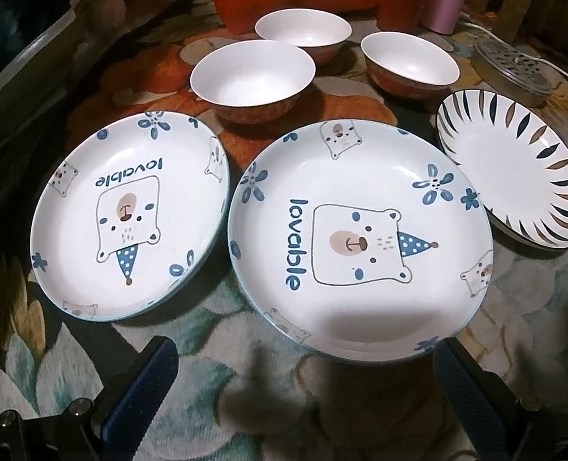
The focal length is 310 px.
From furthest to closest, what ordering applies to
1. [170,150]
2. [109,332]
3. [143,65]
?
[143,65], [170,150], [109,332]

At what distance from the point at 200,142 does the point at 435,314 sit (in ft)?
0.74

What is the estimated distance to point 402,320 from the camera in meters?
0.19

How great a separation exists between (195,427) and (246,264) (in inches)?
4.57

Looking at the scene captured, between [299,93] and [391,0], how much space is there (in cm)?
27.1

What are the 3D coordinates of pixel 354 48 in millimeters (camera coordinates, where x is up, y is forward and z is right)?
(245, 359, 88)

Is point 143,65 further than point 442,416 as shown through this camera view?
Yes

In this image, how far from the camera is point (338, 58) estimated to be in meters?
0.34

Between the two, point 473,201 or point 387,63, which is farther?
point 387,63

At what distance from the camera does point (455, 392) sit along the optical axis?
0.263ft

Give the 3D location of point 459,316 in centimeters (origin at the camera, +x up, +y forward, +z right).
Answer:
(-5.3, 16.9, 11.0)

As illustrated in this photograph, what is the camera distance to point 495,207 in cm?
23.3

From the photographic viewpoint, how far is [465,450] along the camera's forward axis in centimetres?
15.2

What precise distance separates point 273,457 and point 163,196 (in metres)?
0.21

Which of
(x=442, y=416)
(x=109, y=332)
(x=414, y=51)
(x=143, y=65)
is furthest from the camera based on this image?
(x=143, y=65)

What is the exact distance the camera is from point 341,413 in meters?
0.17

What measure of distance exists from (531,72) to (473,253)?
14.05 inches

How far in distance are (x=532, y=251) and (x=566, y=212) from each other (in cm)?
7.3

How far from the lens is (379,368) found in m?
0.19

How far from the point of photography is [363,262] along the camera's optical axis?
0.21 metres

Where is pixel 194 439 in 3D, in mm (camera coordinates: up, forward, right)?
(-136, 167, -62)

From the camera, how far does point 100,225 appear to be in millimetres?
235

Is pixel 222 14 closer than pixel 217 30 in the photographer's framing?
Yes
